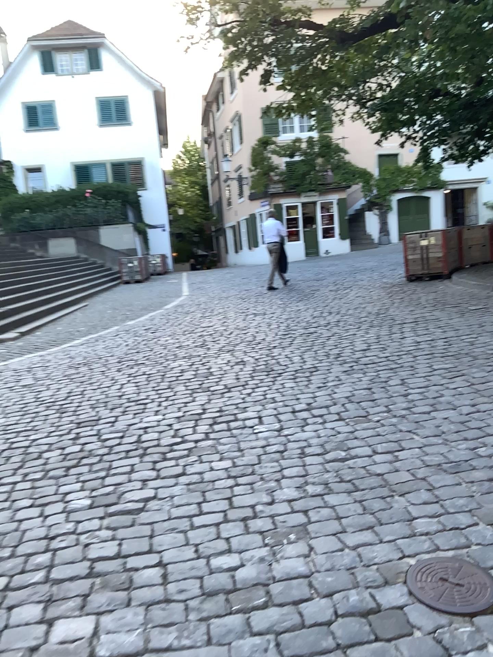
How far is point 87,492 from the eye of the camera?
2.92m

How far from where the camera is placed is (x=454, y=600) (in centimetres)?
186

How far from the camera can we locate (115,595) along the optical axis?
2.04 meters

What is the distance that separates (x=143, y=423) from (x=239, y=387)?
992 mm

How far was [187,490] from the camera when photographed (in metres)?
2.87

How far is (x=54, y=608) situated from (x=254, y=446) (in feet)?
5.28

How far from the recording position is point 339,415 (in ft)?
12.4

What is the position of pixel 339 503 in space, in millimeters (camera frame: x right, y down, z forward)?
(442, 860, 2582)

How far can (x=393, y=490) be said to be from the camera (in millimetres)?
2658

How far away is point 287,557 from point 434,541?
1.94ft

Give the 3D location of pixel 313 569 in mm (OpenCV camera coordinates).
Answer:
(260, 951, 2088)

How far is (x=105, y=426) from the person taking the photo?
4000 mm

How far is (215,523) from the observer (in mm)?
2502

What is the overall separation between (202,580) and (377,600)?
65cm

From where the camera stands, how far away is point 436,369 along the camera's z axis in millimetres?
4570

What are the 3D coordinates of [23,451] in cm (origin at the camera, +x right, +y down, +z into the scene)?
(-147, 86, 362)

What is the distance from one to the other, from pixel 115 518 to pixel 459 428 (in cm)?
208
